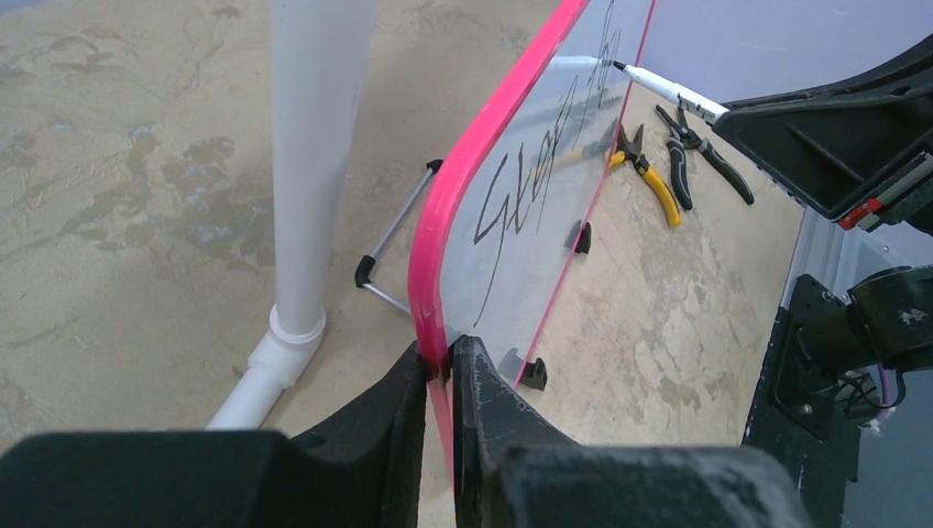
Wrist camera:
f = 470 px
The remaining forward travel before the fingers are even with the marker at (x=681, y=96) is 0.16 m.
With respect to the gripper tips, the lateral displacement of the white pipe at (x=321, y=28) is 0.03 m left.
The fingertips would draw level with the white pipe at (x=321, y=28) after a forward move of 0.05 m.
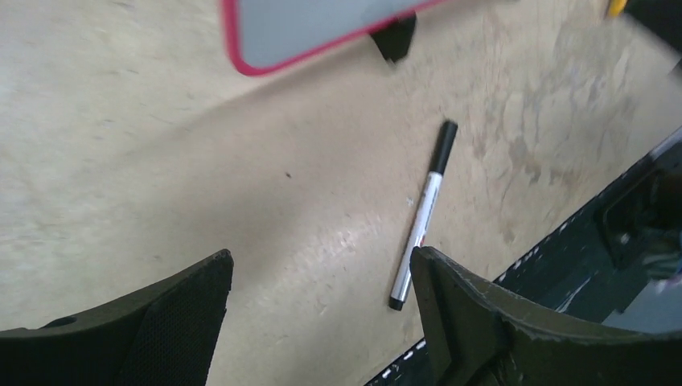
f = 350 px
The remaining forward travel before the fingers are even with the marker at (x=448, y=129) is 0.12 m.
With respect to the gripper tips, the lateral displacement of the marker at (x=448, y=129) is 0.08 m right.
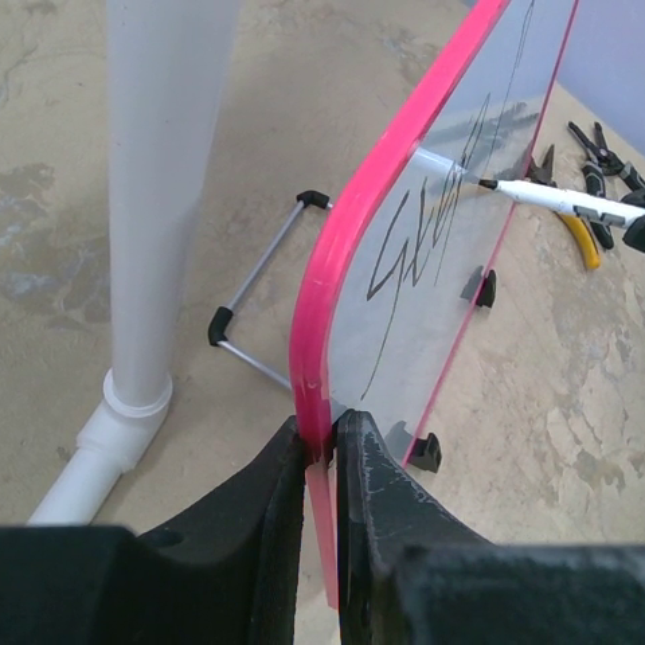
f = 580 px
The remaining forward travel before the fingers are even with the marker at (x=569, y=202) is 0.11 m.
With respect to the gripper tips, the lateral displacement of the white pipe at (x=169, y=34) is 0.03 m left.
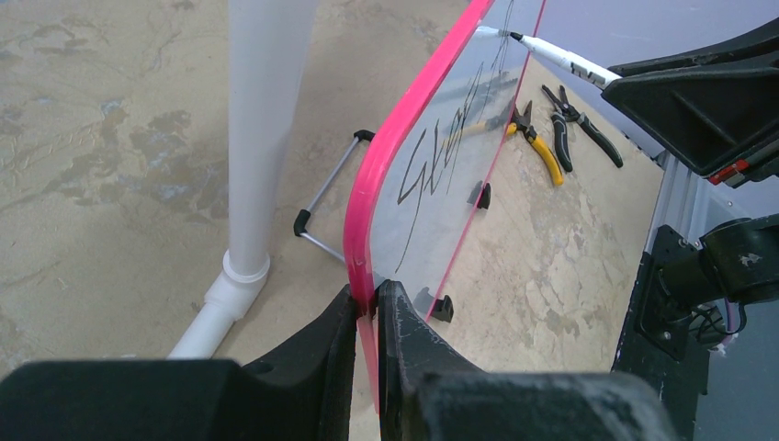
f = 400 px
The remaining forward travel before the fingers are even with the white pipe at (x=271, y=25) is 0.05 m.
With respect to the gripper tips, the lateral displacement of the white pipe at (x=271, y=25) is 0.03 m left.
